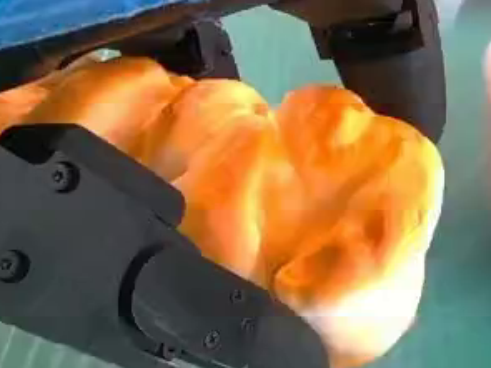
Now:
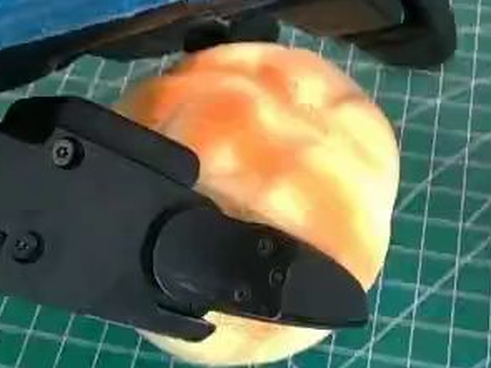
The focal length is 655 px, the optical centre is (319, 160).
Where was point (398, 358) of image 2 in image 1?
hidden
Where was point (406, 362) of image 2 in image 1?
hidden
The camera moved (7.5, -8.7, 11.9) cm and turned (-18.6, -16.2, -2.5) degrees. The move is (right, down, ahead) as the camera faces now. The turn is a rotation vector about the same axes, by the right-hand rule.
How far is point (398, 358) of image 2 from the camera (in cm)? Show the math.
Same point in image 1: hidden, so can't triangulate
Depth by eye ≈ 16.4 cm
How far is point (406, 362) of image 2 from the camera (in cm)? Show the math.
Same point in image 1: hidden, so can't triangulate
Depth by eye ≈ 16.3 cm
